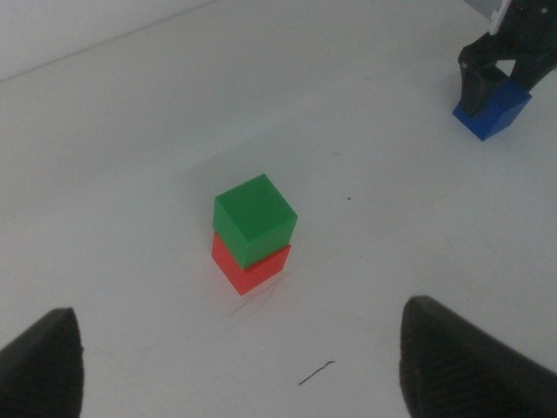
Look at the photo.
Input: Tell me the along-axis distance from the gripper's tips to the green cube. I need it in cm.
Output: 28.4 cm
Input: Which direction, left or right, aligns the end effector with the green cube?
Output: Right
